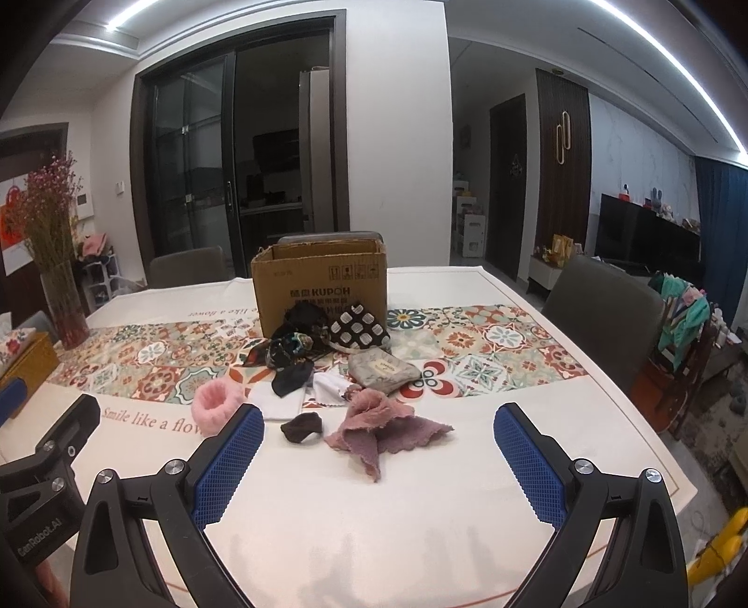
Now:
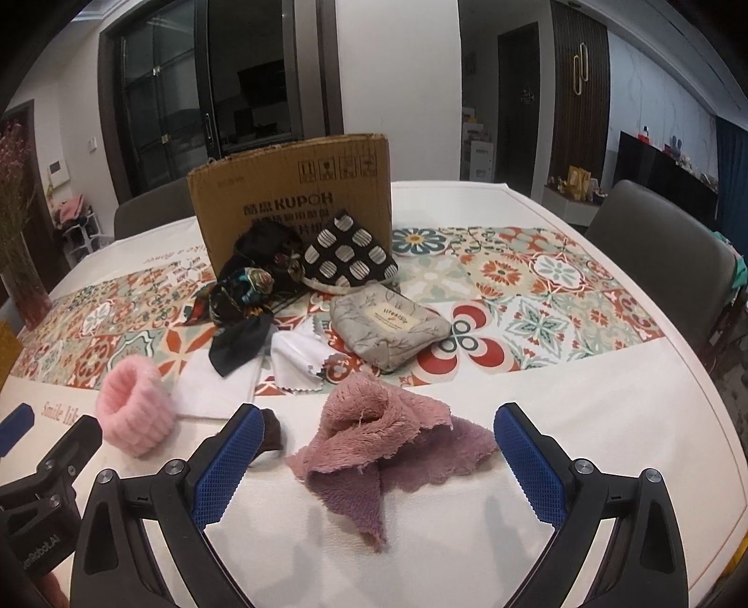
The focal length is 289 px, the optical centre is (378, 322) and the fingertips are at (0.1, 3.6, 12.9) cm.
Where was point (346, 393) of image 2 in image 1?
[362, 396]
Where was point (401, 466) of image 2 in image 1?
[388, 439]
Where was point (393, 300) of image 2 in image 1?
[386, 358]
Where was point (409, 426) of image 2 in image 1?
[392, 411]
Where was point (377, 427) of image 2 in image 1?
[376, 410]
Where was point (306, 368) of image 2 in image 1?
[336, 392]
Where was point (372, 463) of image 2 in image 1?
[374, 430]
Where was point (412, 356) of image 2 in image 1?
[396, 388]
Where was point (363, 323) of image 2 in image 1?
[368, 370]
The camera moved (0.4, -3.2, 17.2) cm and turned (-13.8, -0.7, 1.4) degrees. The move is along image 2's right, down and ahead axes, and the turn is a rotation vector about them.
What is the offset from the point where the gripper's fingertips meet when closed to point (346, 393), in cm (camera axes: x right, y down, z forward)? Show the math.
In image 1: (362, 396)
Lens distortion: small
Corrected for the turn = (362, 396) rotated by (13.8, 0.7, -1.4) degrees = (367, 325)
Shift in y = 325 - 393 = -68 px
Pixels from centre = 325 - 322 = 3 px
Depth = (focal length * move down - pixels from centre * move ahead) / shift = (289 * (-3.2) - 3 * 17.2) / (-68) = (-924.8 - 51.6) / (-68) = -976.4 / (-68) = 14.4 cm
Right of the camera = (x - centre x) * depth / focal length = (346 - 378) * 14.4 / 289 = -1.6 cm
Down from the camera = (y - centre y) * depth / focal length = (393 - 322) * 14.4 / 289 = 3.5 cm
From the fingertips = (right, down, depth) - fingertips = (-1.6, 3.5, 14.4) - (0.1, 3.6, 12.9) = (-1.7, -0.1, 1.5) cm
If I closed now, would that point be between the fingertips? maybe
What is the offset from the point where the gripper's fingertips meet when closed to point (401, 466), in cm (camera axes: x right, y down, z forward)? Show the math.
In image 1: (388, 439)
Lens distortion: small
Corrected for the turn = (388, 439) rotated by (13.8, 0.7, -1.4) degrees = (393, 364)
Shift in y = 364 - 466 = -102 px
Pixels from centre = 364 - 322 = 42 px
Depth = (focal length * move down - pixels from centre * move ahead) / shift = (289 * (-3.2) - 42 * 17.2) / (-102) = (-924.8 - 722.4) / (-102) = -1647.2 / (-102) = 16.1 cm
Right of the camera: about 1.4 cm
Down from the camera: about 8.8 cm
From the fingertips = (right, down, depth) - fingertips = (1.4, 8.8, 16.1) - (0.1, 3.6, 12.9) = (1.3, 5.2, 3.2) cm
If I closed now, would that point be between the fingertips? no
